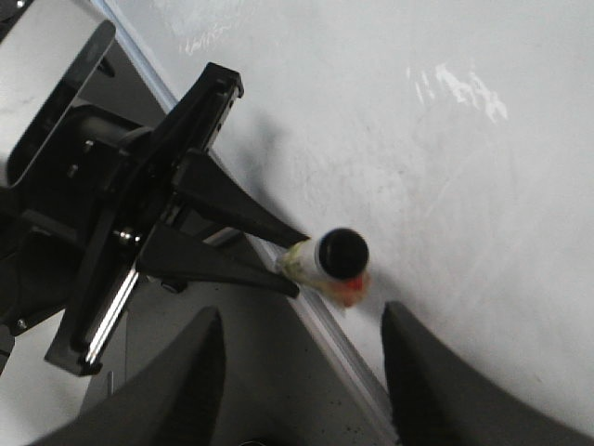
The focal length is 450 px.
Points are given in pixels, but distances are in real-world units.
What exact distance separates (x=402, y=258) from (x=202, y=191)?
0.10 metres

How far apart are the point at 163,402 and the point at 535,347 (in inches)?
6.72

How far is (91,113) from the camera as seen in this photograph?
0.19 meters

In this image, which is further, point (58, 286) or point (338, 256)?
point (58, 286)

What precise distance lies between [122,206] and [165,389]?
0.365 ft

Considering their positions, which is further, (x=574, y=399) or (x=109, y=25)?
(x=574, y=399)

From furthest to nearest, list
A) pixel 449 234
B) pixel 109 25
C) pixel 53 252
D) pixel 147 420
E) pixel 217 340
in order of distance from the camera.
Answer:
1. pixel 449 234
2. pixel 53 252
3. pixel 109 25
4. pixel 217 340
5. pixel 147 420

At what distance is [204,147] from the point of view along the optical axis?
0.22m

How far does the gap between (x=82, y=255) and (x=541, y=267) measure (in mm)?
198

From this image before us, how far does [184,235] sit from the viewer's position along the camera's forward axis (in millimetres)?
180

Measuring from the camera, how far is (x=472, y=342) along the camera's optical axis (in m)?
0.21

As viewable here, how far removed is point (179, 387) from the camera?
84 mm

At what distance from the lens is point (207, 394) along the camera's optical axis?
100mm

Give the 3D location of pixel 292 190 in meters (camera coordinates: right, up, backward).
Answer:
(-0.005, 0.013, -0.267)

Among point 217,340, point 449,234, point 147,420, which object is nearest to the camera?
point 147,420

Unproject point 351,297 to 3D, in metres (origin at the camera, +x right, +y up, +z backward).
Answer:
(0.022, -0.037, -0.199)

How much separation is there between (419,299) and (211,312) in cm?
13.7

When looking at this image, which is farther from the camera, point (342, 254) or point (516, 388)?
point (516, 388)

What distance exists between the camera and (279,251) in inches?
8.90

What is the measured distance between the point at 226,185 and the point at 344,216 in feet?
0.24

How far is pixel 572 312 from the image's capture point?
190 millimetres

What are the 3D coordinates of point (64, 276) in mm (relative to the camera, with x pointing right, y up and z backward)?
(-97, -26, -188)

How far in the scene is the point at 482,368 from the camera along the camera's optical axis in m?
0.20
